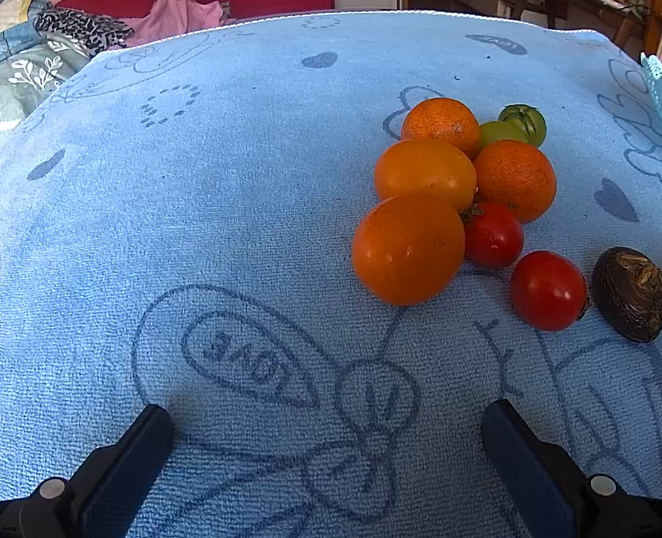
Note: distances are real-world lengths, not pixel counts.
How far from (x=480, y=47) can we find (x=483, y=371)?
35.2 centimetres

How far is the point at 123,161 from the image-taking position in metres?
0.205

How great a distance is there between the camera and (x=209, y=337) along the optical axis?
128mm

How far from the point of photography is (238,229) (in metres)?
0.162

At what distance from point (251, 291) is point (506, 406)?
9.7 centimetres

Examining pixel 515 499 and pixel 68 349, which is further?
pixel 68 349

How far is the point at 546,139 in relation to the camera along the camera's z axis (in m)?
0.209

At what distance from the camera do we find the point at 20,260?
0.156m

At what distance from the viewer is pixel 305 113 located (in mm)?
227

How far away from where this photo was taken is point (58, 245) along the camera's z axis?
0.531 feet

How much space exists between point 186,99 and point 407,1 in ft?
11.118

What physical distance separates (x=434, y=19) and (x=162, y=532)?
557 mm

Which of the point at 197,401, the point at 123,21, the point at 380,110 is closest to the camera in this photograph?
the point at 197,401

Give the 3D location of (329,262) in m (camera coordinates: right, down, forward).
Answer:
(-0.001, -0.002, 0.149)

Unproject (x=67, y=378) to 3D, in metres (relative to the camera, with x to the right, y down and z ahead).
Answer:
(-0.101, 0.040, 0.115)

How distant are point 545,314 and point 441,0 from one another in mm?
5445

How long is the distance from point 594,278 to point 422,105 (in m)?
0.109

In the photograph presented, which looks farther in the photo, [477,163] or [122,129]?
[122,129]

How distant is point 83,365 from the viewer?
0.119 meters

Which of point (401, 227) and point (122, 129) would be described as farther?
point (122, 129)

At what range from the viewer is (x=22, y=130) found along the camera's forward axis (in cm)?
27.2

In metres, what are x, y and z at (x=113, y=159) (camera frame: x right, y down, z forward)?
(-0.139, -0.073, 0.209)

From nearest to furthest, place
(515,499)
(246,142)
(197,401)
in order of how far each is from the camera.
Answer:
(515,499)
(197,401)
(246,142)
